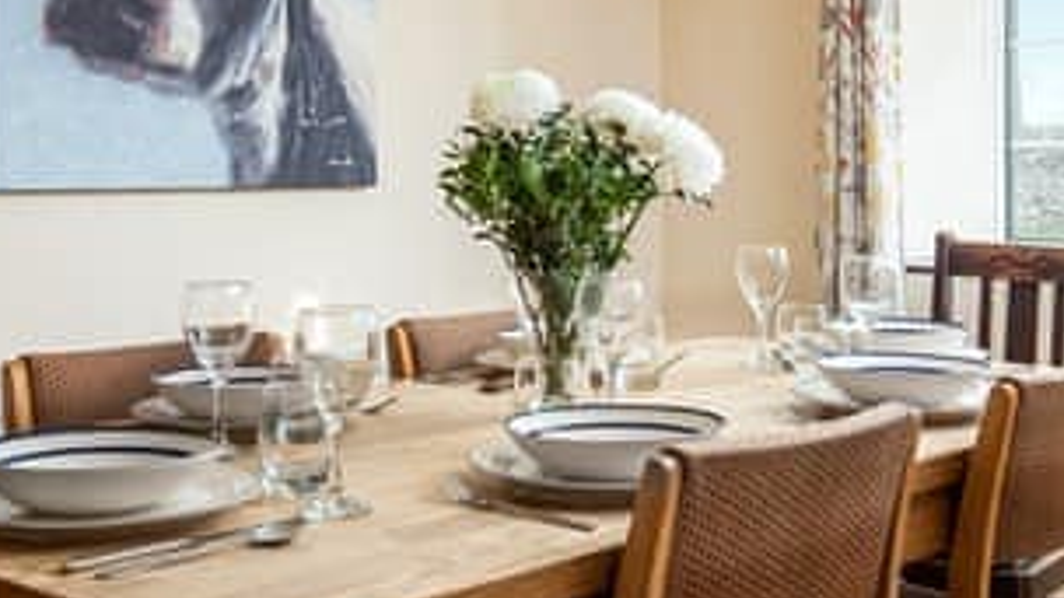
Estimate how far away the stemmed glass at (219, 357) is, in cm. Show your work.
Edges: (219, 280), (219, 439)
Real size ~ 16.9 cm
Apparent size = 439 - 280 = 159 px
Focal length ~ 1640 px
Depth = focal length * real size / apparent size = 1640 * 16.9 / 159 = 174.3 cm
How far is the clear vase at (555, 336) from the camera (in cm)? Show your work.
Edges: (548, 269), (548, 402)
Real size ~ 17.8 cm
Apparent size = 402 - 269 = 133 px
Depth = focal length * real size / apparent size = 1640 * 17.8 / 133 = 219.5 cm
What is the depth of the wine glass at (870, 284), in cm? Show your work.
Edges: (870, 252), (870, 326)
Real size ~ 12.3 cm
Apparent size = 326 - 252 = 74 px
Depth = focal length * real size / apparent size = 1640 * 12.3 / 74 = 272.6 cm
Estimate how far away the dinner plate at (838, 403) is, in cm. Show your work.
Edges: (792, 398), (984, 402)
Real size ~ 26.4 cm
Apparent size = sqrt((984 - 792)**2 + (402 - 398)**2) = 192 px
Depth = focal length * real size / apparent size = 1640 * 26.4 / 192 = 225.5 cm
